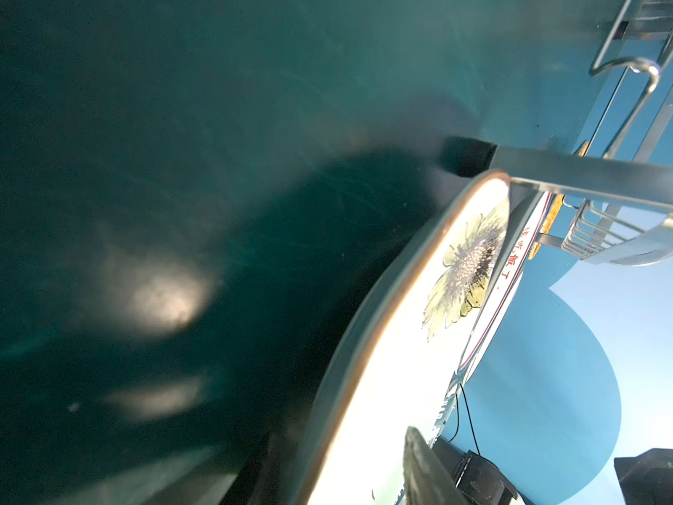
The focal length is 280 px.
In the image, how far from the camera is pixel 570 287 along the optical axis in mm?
612

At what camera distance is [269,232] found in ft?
0.216

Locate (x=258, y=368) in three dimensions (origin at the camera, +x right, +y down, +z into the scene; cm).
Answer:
(-2.2, 3.1, 7.9)

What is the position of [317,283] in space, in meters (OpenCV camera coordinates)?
(-0.006, 0.009, 0.086)

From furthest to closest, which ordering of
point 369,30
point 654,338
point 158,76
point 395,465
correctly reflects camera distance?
point 654,338
point 395,465
point 369,30
point 158,76

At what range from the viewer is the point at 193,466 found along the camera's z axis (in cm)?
7.2

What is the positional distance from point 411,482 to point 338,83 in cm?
9.7

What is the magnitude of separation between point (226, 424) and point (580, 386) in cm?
82.8

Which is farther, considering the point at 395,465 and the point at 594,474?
the point at 594,474

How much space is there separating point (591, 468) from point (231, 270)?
37.05 inches

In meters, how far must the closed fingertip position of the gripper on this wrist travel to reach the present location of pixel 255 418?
0.029

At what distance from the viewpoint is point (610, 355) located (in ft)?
1.884

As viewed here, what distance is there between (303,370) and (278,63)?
8.2 cm

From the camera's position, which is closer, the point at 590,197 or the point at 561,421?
the point at 590,197

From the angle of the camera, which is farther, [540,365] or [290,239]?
[540,365]

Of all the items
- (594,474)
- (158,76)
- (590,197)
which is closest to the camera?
(158,76)

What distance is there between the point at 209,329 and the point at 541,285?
77.2 cm

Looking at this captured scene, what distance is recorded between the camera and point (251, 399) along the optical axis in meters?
0.081

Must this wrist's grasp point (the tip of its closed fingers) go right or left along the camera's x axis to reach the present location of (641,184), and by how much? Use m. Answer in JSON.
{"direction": "right", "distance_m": 0.104}

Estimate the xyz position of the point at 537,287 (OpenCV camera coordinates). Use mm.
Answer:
(471, 80, 648)

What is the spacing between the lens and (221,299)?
0.204ft

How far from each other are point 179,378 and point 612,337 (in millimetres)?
813

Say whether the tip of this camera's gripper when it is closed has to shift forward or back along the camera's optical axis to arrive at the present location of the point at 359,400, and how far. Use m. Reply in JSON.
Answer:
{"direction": "back", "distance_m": 0.024}

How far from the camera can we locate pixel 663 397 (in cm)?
52.6

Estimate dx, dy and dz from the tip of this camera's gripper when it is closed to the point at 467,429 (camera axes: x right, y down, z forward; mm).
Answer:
(377, 415, 675)

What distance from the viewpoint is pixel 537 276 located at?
647 mm

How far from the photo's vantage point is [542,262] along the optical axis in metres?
0.640
